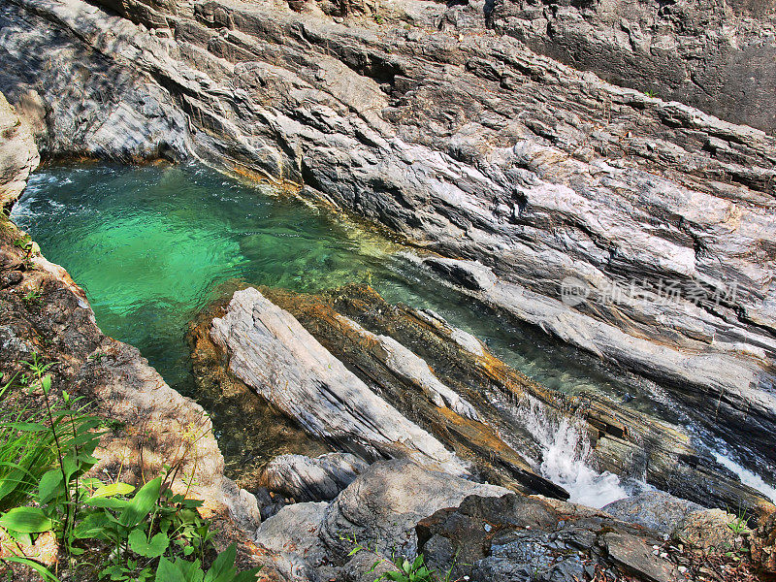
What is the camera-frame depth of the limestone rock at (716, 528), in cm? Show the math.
Edges: (680, 523), (742, 546)
Physical span across the line of sight ≈ 36.9 cm
Apparent span = √((742 - 680)² + (546 - 523)²) = 66 px
Focal length ≈ 470 px
Distance from the camera = focal length · physical span / apparent span = 470 · 36.9 / 66 = 262.8 cm
